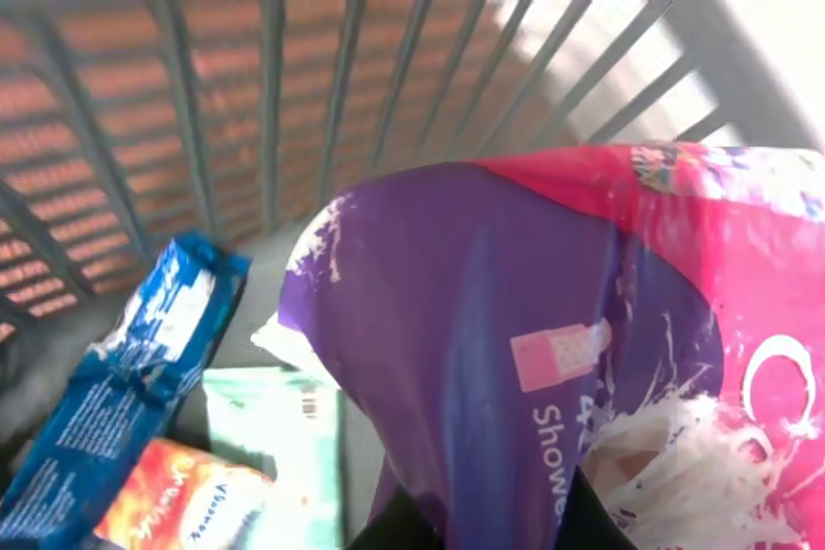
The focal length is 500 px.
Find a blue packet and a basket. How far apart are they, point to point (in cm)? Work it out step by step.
Blue packet: pixel (130, 382), depth ≈ 28.4 cm
Basket: pixel (271, 92), depth ≈ 22.2 cm
Difference across the image ≈ 18.1 cm
Depth difference = 28.4 − 22.2 = 6.2 cm
Distance = √(difference across the image² + depth difference²) = √(18.1² + 6.2²) = 19.1 cm
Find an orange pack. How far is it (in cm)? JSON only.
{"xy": [176, 497], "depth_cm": 25.7}
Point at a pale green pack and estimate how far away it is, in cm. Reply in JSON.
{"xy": [284, 443], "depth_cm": 29.8}
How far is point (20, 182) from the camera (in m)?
0.192
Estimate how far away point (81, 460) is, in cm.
25.2
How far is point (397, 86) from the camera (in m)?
0.273
